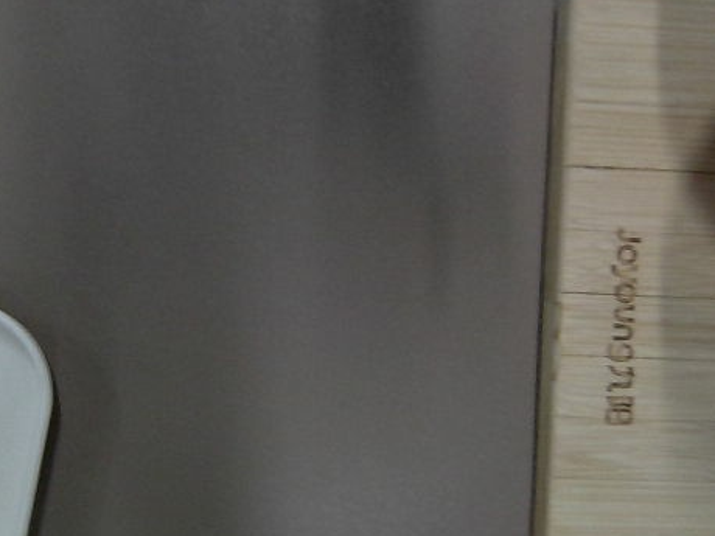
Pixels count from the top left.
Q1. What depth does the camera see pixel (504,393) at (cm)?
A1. It's roughly 27.2 cm from the lens.

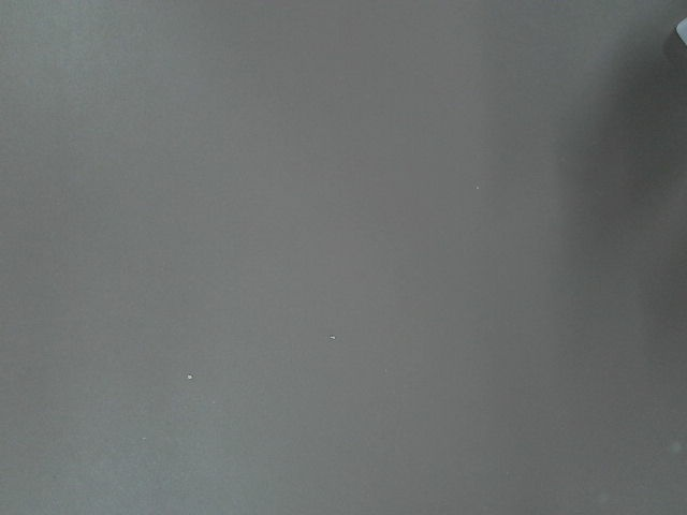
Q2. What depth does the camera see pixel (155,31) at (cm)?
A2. It's roughly 35.8 cm from the lens.

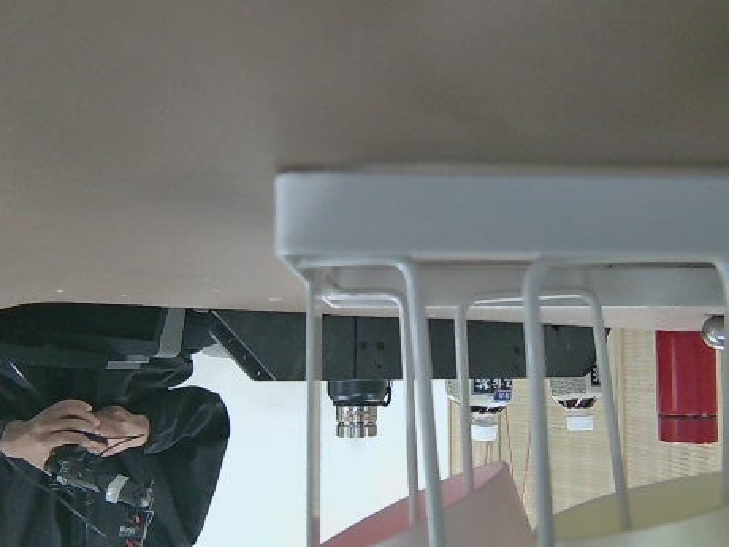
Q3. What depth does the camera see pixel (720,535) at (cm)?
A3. It's roughly 18.9 cm from the lens.

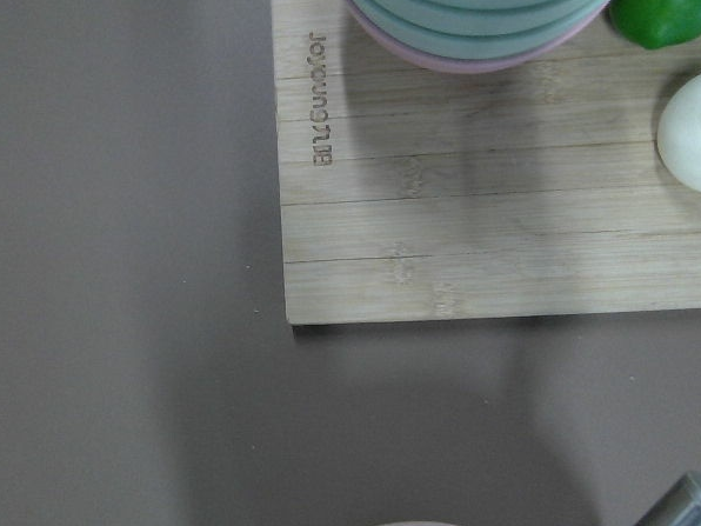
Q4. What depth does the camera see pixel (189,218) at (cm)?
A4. It's roughly 30.8 cm from the lens.

